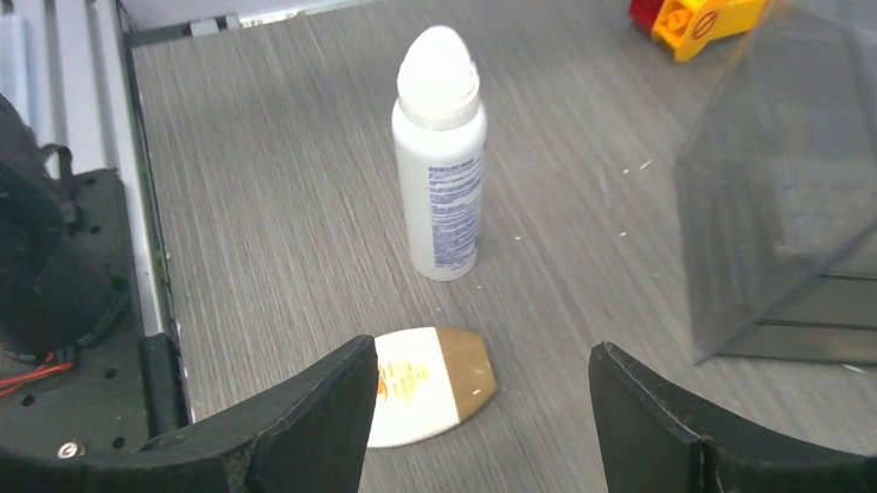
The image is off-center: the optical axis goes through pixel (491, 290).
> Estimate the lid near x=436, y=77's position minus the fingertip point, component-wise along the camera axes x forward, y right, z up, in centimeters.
[5.1, -1.8, 10.2]
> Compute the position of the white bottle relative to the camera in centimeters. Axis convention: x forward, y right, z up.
[21.0, -2.1, 6.9]
